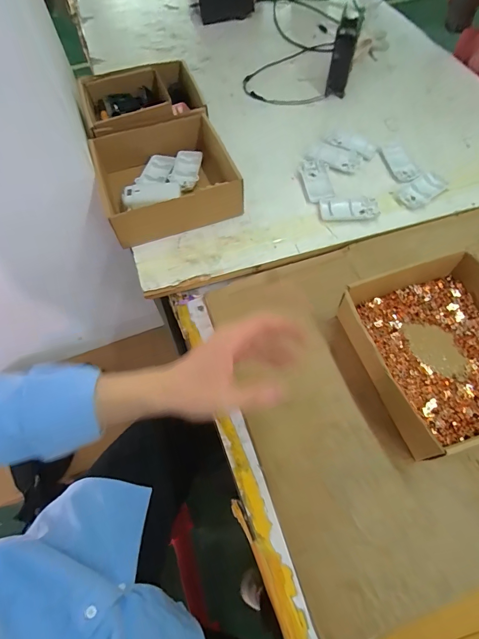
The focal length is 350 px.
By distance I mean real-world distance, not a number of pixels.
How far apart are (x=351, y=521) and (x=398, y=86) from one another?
2.680ft

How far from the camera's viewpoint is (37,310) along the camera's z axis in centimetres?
70.5

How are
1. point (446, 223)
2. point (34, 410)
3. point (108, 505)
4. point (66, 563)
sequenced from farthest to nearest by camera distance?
point (446, 223)
point (108, 505)
point (66, 563)
point (34, 410)

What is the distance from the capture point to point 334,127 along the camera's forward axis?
0.675 metres

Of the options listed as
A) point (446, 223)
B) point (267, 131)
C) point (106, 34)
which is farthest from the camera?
point (106, 34)

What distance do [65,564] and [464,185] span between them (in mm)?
802

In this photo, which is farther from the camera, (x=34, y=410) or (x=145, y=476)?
(x=145, y=476)

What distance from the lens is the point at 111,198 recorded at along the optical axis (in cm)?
64.9

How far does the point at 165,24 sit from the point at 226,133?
0.498 meters

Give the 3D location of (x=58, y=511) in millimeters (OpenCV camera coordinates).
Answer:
(-258, 273, 496)

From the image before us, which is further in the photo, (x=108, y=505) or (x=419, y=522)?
(x=108, y=505)

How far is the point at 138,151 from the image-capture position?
2.023 feet

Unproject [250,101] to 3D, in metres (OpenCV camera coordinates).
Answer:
(0.022, -0.456, 0.730)

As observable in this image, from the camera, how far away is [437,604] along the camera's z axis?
0.329 metres

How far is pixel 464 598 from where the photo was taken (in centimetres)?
33.0

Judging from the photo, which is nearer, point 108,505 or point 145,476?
point 108,505

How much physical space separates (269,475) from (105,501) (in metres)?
0.261

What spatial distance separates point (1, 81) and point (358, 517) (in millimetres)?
575

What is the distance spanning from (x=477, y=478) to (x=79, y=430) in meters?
0.430

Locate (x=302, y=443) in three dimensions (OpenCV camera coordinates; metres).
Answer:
(0.074, 0.147, 0.413)

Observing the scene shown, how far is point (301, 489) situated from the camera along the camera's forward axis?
38.9 centimetres

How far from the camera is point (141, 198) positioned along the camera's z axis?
1.889ft

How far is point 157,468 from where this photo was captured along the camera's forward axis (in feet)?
1.990
